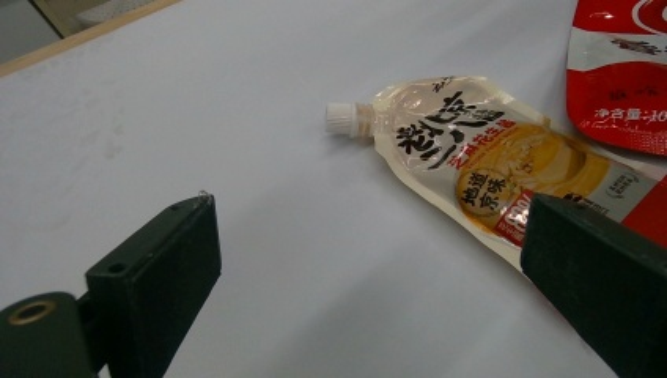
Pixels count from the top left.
Operator: Find the true width of the white cap. Measure in cm. Answer in JSON.
Robot: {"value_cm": 1.7}
Operator: At what distance from the camera does the red snack bag appear? Measure in cm. Answer in JSON.
Robot: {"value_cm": 20.3}
Operator: Report the point-to-point distance between the white cap at (342, 112) and the red snack bag at (617, 54). Measure in cm. Answer in JSON.
Robot: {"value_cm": 17.0}
